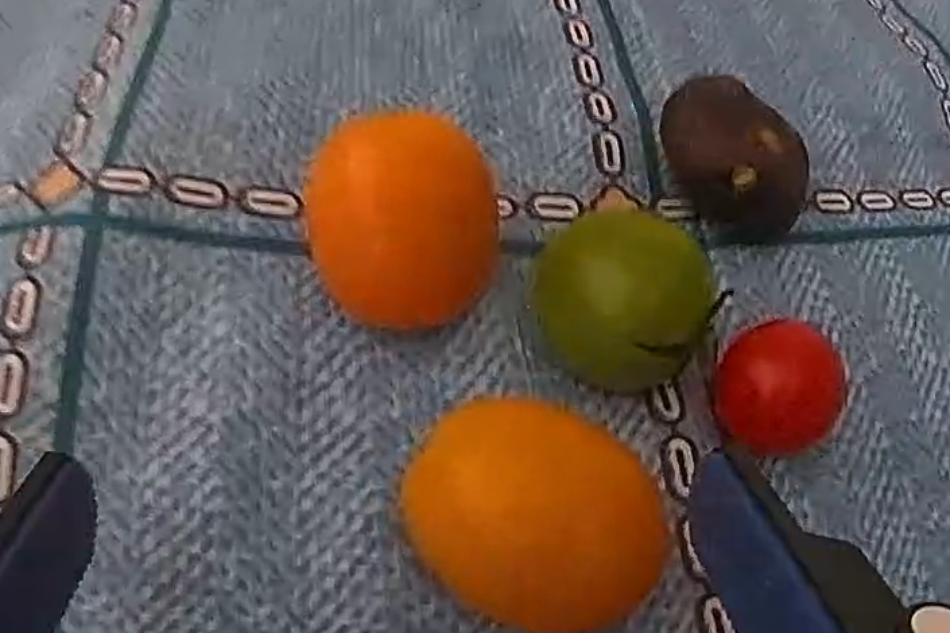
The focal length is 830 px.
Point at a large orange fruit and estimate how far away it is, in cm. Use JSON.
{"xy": [396, 195], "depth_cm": 14.4}
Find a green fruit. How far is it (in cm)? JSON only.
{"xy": [620, 292], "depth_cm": 14.3}
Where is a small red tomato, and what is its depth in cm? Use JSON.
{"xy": [778, 377], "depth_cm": 14.0}
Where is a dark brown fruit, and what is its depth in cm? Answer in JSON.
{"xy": [740, 164], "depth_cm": 17.1}
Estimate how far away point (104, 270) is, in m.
0.16
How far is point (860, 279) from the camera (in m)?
0.18
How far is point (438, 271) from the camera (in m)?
0.15
